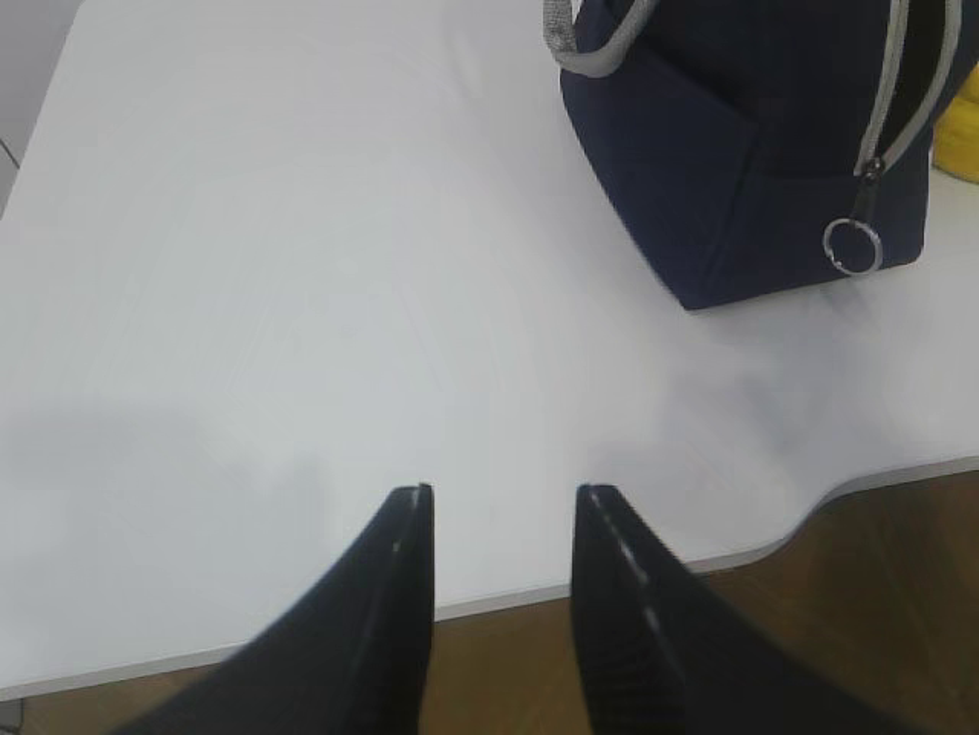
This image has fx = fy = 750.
[request] lateral delta fingertips to the bag located at (753, 130)
1: right: 11.1 cm
2: left: 11.1 cm
[reply] 1
[request] Give me the range from the camera to the bag located at (753, 130).
1: 32.8 cm
2: 67.5 cm
3: 16.0 cm
4: 7.8 cm
[reply] 1
[request] From what the wrist cam shows, up or down to be dead-on the bag located at (753, 130)?
1: up
2: down
[reply] 1
